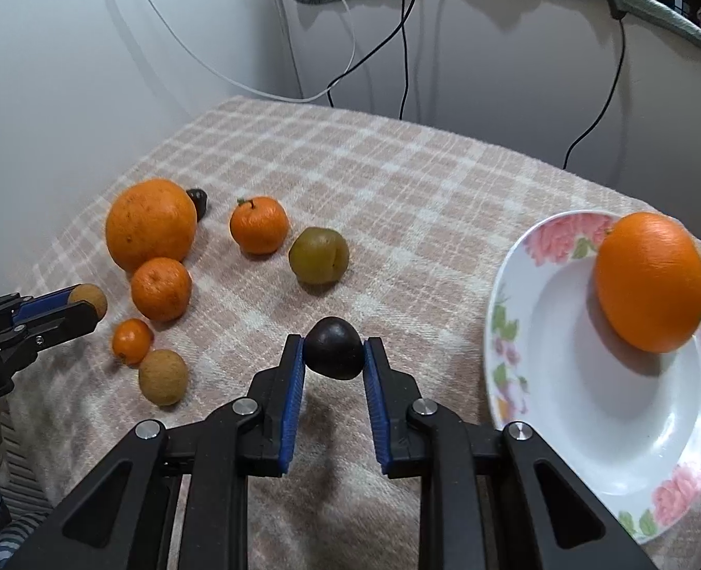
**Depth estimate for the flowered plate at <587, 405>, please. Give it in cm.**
11.7

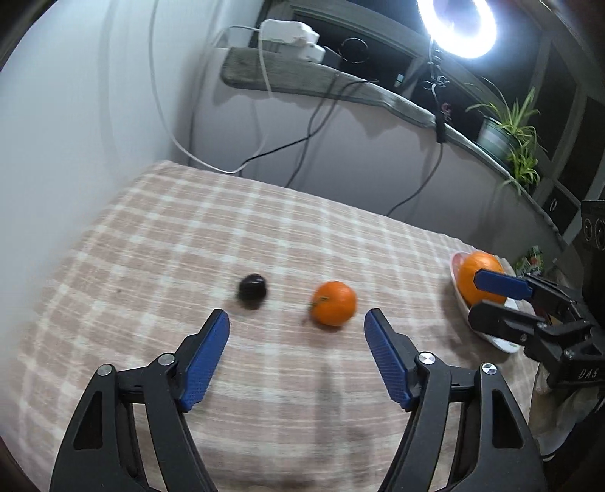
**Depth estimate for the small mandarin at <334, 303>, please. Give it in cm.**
17.5

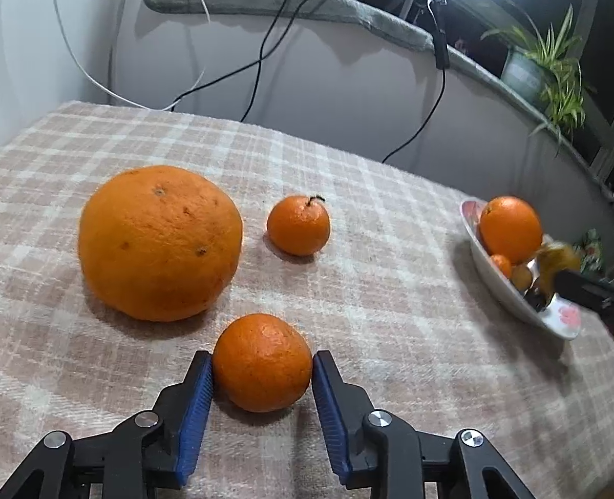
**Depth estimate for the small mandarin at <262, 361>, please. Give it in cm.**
9.9

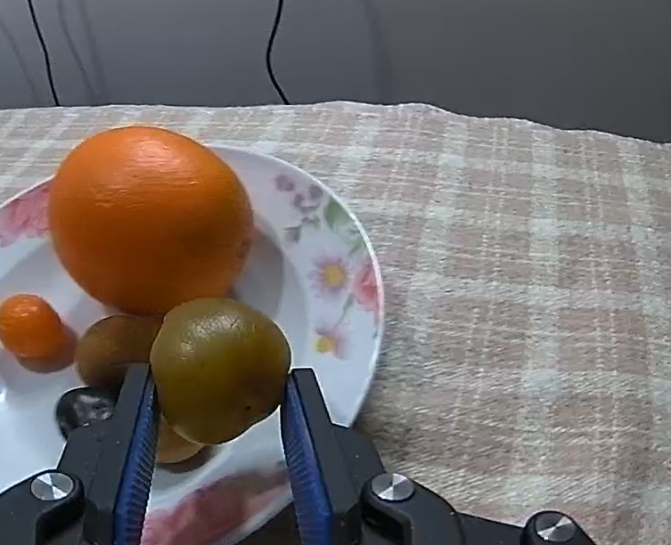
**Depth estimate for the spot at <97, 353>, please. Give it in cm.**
16.2

